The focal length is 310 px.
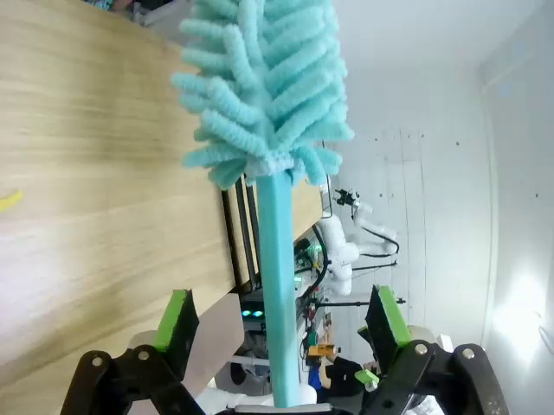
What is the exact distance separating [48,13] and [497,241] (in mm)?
3712

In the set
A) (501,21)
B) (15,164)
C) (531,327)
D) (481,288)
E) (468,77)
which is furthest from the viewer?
(481,288)

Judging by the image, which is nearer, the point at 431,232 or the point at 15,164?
the point at 15,164

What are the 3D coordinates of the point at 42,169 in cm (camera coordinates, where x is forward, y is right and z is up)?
(25.4, -23.8, 4.4)

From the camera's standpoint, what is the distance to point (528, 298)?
7.013ft

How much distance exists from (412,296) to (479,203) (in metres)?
1.269

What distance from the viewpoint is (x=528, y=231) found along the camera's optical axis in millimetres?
2154

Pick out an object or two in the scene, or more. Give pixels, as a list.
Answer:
- handle (277, 286)

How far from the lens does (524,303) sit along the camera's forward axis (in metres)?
2.210

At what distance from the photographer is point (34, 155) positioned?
0.244 m

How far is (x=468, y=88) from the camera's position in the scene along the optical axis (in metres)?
2.684

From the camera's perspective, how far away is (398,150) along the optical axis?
3101mm

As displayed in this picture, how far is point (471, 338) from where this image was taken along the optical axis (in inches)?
119.96

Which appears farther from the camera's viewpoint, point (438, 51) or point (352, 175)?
point (352, 175)

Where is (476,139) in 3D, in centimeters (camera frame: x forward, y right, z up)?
(275.0, 206.6, 75.6)

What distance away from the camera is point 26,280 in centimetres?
22.4

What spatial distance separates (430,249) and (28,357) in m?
3.470

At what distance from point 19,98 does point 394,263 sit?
348.7cm
